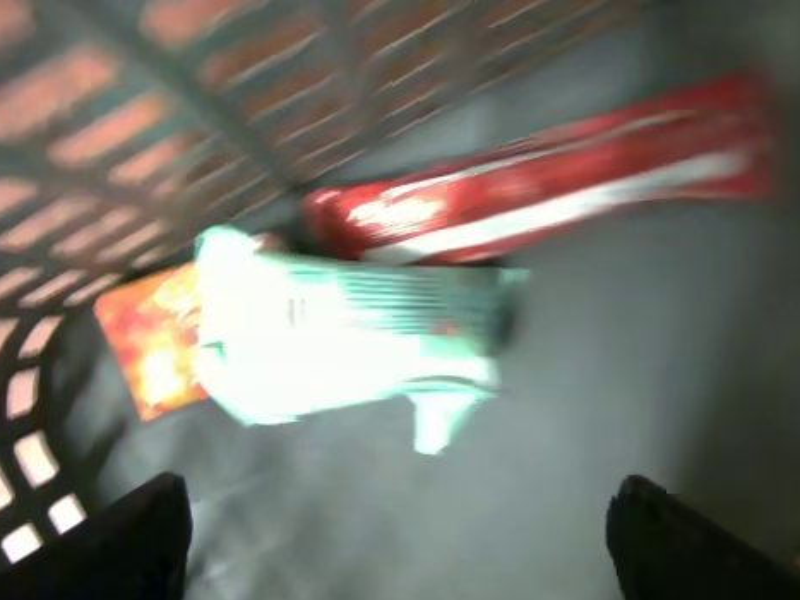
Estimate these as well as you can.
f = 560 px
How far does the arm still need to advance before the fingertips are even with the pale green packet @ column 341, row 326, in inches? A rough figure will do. 4 inches
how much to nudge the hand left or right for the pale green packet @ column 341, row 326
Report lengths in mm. Left: 18 millimetres
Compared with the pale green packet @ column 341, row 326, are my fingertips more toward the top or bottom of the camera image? Bottom
